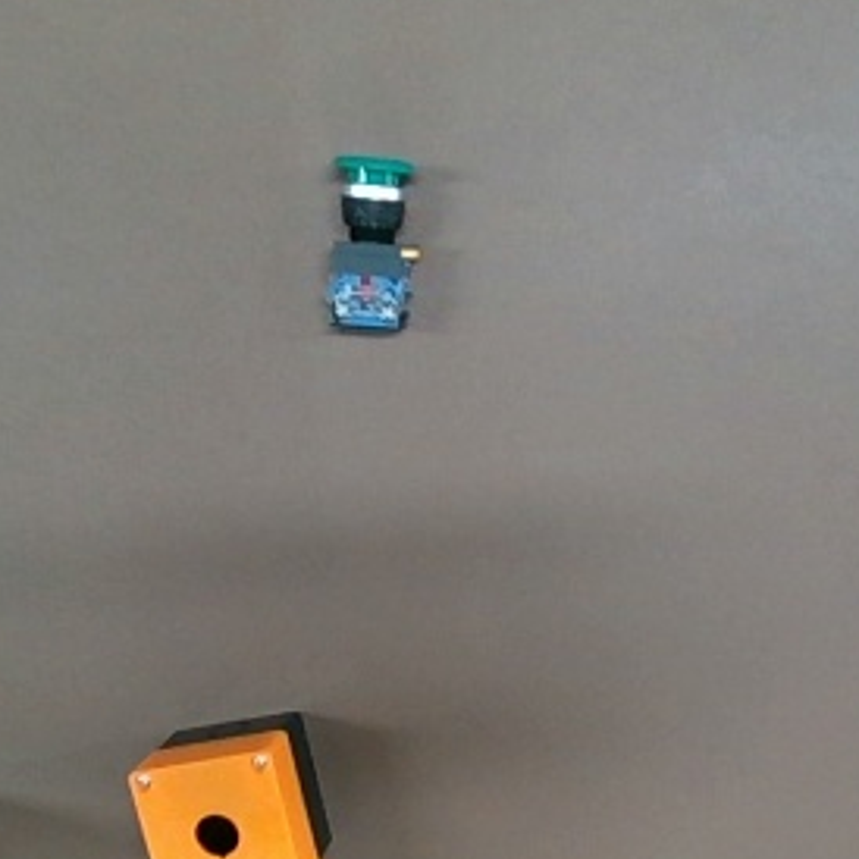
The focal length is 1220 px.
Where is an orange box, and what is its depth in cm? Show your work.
Pixel: (230, 801)
Edge pixels: (144, 836), (318, 796)
Apparent size = √((318 − 144)² + (836 − 796)²) = 179 px
Physical size ≈ 8.6 cm
Distance from the camera = focal length × physical size ÷ apparent size = 1220 × 8.6 ÷ 179 = 58.6 cm
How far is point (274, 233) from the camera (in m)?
0.588
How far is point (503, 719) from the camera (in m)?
0.645
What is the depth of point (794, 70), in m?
0.570
